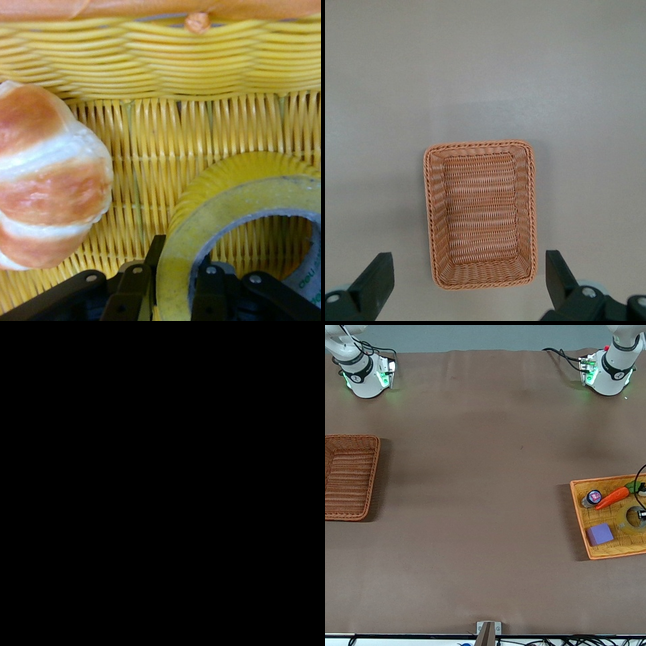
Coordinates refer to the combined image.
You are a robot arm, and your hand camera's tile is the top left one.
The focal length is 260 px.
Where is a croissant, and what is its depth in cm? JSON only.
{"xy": [44, 174], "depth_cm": 10.9}
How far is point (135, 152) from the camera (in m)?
0.154
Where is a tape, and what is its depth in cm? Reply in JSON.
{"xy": [268, 195], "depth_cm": 10.6}
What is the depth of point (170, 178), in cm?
15.9
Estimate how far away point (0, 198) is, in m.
0.110
